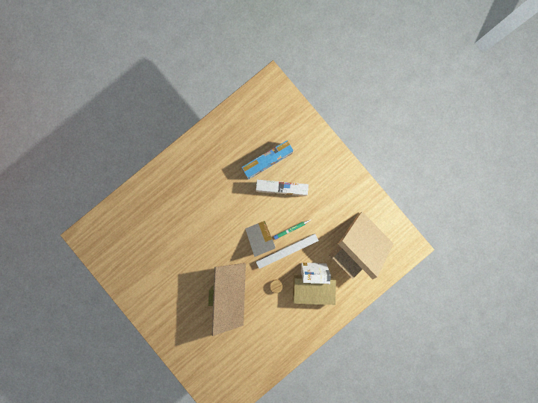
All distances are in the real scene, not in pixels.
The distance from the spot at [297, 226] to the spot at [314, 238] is 0.057 meters.
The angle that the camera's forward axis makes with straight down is 2 degrees.
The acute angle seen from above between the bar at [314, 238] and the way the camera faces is 63 degrees.
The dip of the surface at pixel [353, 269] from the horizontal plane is 0 degrees.
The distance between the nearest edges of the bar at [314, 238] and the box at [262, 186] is 0.108 meters.
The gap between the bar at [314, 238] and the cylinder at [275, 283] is 0.047 meters.
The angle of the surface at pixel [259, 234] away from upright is 48 degrees.
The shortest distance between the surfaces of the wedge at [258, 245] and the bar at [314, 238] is 0.015 meters.
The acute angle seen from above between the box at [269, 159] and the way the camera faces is 58 degrees.
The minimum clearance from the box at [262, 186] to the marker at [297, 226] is 0.067 meters.
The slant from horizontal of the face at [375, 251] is 44 degrees.
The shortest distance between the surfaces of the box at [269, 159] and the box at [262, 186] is 0.019 meters.
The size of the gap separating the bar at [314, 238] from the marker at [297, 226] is 0.031 meters.
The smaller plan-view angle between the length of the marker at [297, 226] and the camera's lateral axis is 26 degrees.
